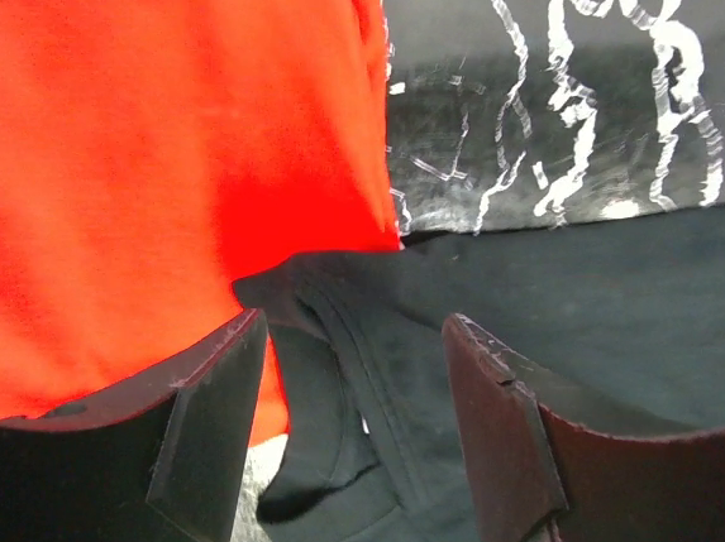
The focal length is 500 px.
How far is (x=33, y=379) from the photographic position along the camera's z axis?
192 mm

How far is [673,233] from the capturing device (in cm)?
23.0

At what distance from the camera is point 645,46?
0.692 feet

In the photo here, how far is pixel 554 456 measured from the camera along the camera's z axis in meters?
0.069

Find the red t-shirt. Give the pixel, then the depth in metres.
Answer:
(144, 144), 0.178 metres

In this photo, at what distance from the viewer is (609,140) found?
0.715 feet

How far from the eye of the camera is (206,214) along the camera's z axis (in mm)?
187

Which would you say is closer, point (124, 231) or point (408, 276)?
point (124, 231)

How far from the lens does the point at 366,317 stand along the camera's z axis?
20.1cm

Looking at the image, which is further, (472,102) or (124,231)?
(472,102)

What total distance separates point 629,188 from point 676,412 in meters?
0.119

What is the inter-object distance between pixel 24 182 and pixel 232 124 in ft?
0.254

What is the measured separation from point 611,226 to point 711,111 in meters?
0.068

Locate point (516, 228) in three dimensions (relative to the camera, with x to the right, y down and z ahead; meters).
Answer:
(0.070, -0.019, 0.222)

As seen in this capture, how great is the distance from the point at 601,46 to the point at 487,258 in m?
0.103

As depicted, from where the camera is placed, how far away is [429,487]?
241 millimetres

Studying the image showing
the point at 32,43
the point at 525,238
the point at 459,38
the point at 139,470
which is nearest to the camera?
the point at 139,470

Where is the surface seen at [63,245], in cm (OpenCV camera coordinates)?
(-11.2, -1.0, 18.3)
